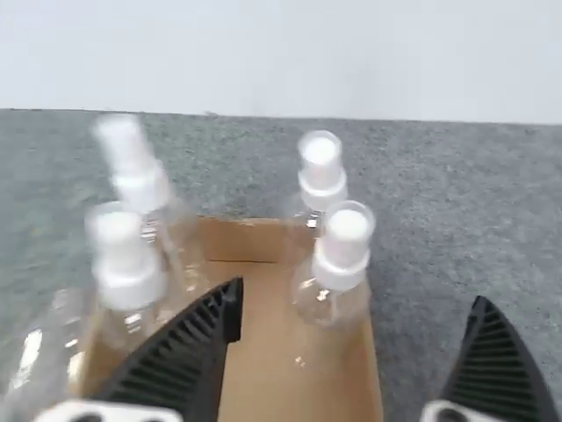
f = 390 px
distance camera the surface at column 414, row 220 44.3cm.
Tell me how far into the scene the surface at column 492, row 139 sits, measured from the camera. I'd estimate 51.5cm.
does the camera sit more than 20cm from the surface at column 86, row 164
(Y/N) Y
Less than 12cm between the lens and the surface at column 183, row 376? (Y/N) Y
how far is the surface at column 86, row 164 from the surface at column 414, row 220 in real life Estimated: 38.9cm.
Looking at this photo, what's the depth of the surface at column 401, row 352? That's 36.3cm.
